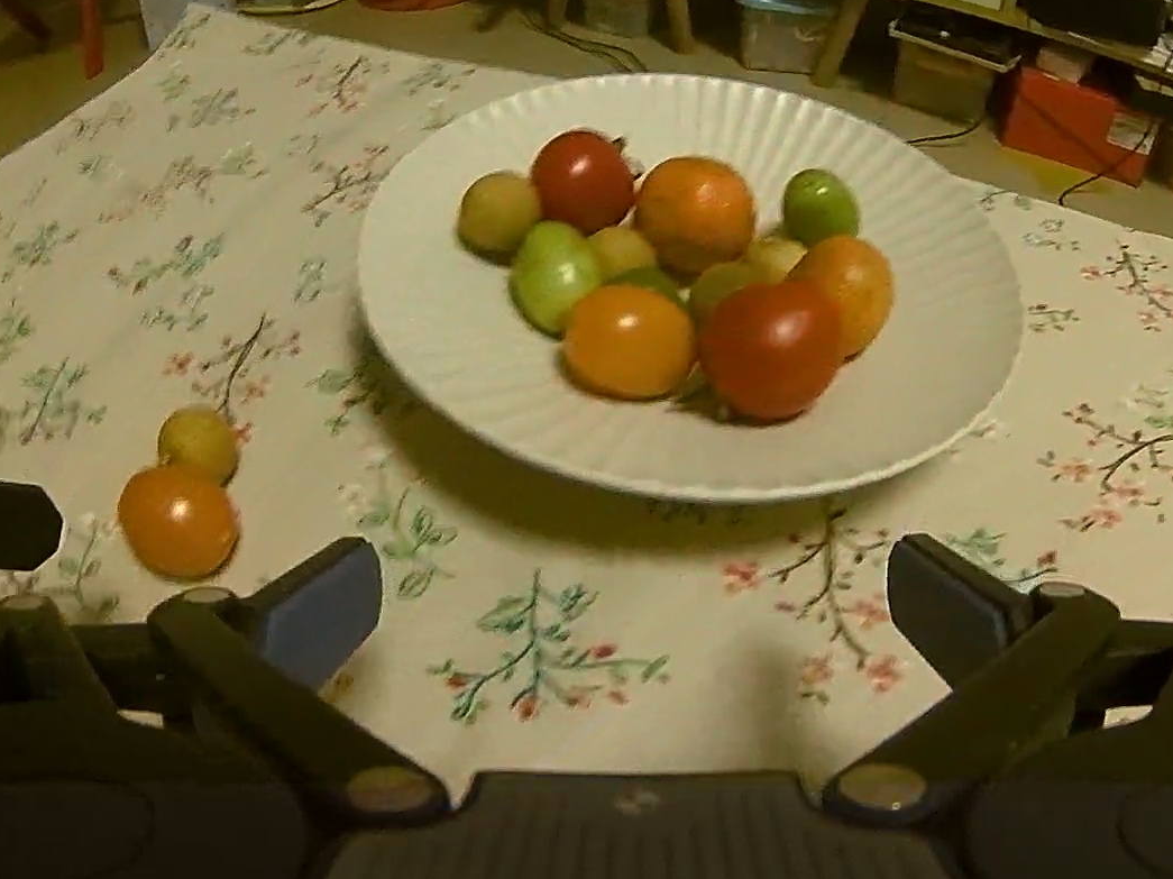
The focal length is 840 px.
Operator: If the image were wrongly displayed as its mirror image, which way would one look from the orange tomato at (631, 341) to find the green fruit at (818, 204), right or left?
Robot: left
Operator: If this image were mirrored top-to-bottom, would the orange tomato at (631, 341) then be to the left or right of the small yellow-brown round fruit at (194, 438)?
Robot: right
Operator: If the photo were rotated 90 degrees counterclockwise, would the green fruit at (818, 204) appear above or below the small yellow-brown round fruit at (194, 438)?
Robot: above
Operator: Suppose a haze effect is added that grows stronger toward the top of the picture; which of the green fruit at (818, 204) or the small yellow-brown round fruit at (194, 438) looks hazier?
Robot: the green fruit
